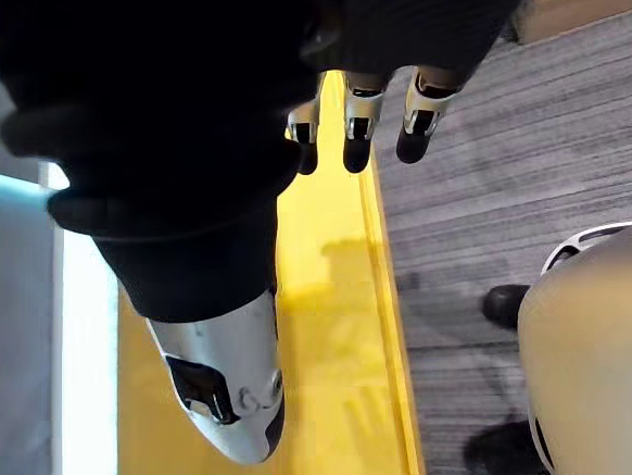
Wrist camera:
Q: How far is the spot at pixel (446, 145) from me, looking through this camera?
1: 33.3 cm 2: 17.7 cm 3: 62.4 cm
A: 3
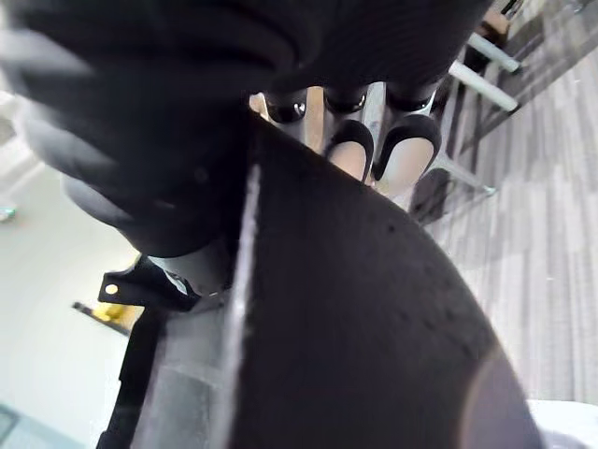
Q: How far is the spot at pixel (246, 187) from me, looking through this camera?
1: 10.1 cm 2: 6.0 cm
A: 2
